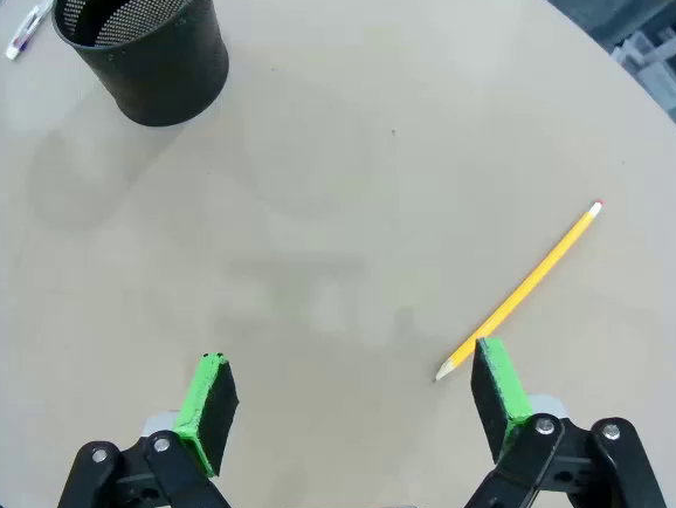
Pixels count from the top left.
Operator: Give me the range from the camera to the yellow pencil near (521, 290). (in cm)
Robot: approx. 25.9 centimeters
Operator: i need the depth for the surface at (185, 238)
(in cm)
Robot: approx. 23.9 centimeters
Operator: How far away does the surface at (510, 31) sit from the point where this was shot, in cm?
Robot: approx. 28.3 centimeters
